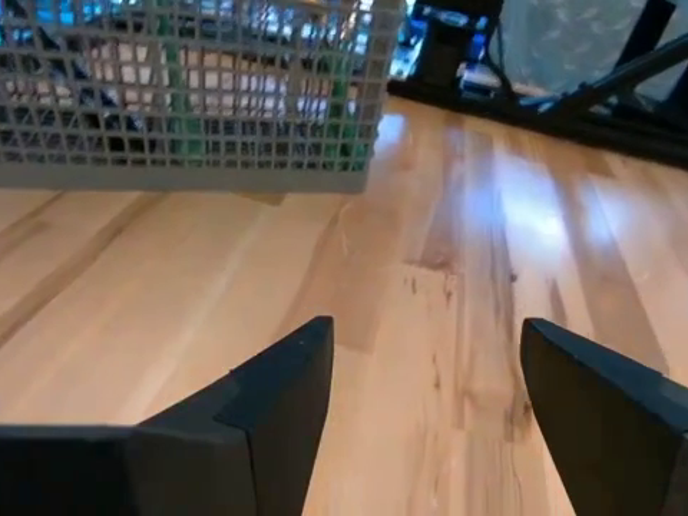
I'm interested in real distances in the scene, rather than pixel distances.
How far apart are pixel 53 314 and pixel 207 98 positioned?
15.8cm

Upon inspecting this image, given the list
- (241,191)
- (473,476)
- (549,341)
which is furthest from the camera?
(241,191)

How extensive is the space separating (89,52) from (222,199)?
112 millimetres

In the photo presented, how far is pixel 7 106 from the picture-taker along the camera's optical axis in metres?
0.277

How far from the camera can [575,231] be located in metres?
0.368

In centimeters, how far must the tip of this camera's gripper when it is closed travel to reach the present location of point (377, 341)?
14.1

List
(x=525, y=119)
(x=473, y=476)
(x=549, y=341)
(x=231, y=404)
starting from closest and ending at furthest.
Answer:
1. (x=231, y=404)
2. (x=549, y=341)
3. (x=473, y=476)
4. (x=525, y=119)

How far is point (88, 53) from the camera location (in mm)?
273

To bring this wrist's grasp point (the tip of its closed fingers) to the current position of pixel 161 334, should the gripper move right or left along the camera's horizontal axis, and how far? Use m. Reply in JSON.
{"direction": "left", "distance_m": 0.106}

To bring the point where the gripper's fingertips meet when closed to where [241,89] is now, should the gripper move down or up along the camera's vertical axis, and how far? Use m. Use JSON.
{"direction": "up", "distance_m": 0.128}

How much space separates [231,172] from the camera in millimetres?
330

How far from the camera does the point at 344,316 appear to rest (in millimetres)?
258

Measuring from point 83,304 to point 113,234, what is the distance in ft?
0.188

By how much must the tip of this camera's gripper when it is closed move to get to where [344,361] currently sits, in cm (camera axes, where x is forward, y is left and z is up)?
(12.6, 1.7, -3.2)

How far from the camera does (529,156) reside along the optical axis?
47.0 cm

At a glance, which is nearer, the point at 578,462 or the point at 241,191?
the point at 578,462

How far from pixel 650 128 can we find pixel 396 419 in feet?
1.736

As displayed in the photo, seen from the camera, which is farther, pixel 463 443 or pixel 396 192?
pixel 396 192

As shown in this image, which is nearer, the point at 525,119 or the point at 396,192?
the point at 396,192

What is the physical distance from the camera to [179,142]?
310mm

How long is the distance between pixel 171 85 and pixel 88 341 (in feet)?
0.532

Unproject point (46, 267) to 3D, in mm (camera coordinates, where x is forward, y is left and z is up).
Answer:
(254, 157, -5)

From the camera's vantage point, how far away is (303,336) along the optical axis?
0.307 feet

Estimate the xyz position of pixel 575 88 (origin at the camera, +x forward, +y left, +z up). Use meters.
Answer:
(0.514, -0.266, 0.195)

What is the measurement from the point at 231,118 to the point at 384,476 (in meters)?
0.237

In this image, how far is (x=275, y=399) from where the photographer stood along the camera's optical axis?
0.069 m

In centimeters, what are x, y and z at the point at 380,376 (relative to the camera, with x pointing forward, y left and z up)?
(23.0, -1.9, -5.9)
